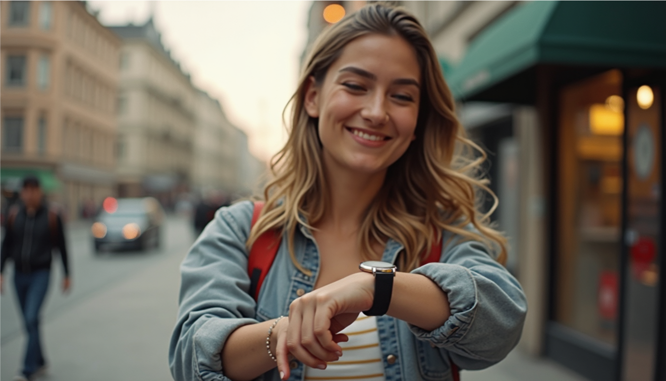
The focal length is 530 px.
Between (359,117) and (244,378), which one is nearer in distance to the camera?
(244,378)

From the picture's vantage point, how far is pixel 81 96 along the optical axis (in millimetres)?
2814

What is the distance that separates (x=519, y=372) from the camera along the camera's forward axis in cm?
539

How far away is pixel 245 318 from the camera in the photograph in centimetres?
135

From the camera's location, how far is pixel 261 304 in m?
1.48

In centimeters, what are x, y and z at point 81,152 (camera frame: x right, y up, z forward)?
(-137, 21, 288)

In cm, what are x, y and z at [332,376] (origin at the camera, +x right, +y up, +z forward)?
(0, -51, 145)

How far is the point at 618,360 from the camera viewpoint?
4.69 meters

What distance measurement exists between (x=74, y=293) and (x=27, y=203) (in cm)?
468

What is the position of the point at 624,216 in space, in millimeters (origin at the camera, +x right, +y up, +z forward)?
(2603, -228, 4742)

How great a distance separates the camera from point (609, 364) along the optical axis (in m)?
4.84

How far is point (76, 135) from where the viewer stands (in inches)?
109

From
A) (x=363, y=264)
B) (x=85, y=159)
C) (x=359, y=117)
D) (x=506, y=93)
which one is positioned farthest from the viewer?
(x=506, y=93)

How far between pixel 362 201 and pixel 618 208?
4282mm

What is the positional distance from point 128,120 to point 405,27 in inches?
219

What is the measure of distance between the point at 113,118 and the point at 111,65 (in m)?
0.41

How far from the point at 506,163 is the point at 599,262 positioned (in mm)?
2697

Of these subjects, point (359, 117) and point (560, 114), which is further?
point (560, 114)

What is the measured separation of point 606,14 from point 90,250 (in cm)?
1677

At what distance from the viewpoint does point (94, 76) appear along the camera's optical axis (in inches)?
111

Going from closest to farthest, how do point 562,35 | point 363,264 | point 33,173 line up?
point 363,264, point 33,173, point 562,35

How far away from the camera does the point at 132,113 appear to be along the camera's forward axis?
5.66 meters
